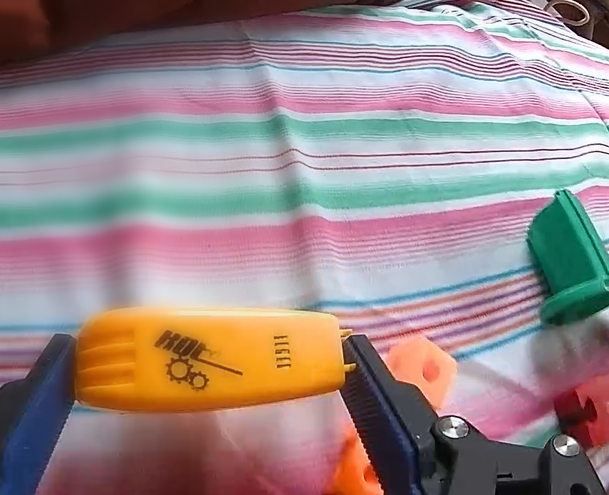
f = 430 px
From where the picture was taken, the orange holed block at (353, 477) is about 4.5 in away.
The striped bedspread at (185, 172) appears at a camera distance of 7.1 in.
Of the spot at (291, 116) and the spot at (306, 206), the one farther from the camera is the spot at (291, 116).
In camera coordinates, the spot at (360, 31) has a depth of 11.3 in.
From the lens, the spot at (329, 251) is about 7.0 in away.
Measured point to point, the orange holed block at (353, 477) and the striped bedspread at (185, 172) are 5.5 in apart.
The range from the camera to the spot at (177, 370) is 3.4 in.
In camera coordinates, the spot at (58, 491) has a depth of 4.0 in.
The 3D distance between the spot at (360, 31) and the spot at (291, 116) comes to 5.0 in.
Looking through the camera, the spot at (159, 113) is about 7.8 in away.
